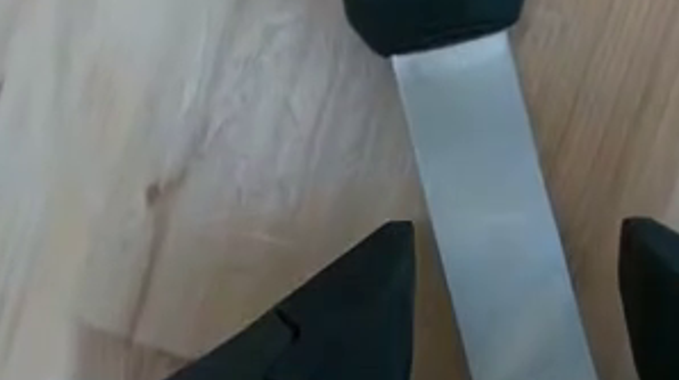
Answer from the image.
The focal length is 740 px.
Please tell me whether the point at (399, 228) or the point at (308, 335) is farther from the camera. The point at (399, 228), it's more distant.
Depth of the spatula at (450, 71) from the viewer? I need it in centimetres. About 10.6 cm from the camera.
Camera-to-point at (634, 48) range? I need it in centimetres. About 10.8 cm.
Are the camera and the point at (379, 21) less than 20 cm apart? True or false? True
Depth estimate for the point at (511, 281), please. I need it in centimetres. 10.6 cm, roughly.
Checking: how far is the point at (399, 228) from the spatula at (450, 71)? I need it in centimetres. It's about 2.4 cm.
distance from camera to the point at (547, 278)? I need it in centimetres. 10.6 cm or so.
Estimate the camera's range to the point at (39, 62). I need it in centimetres. The point at (39, 62) sits about 12.3 cm away.
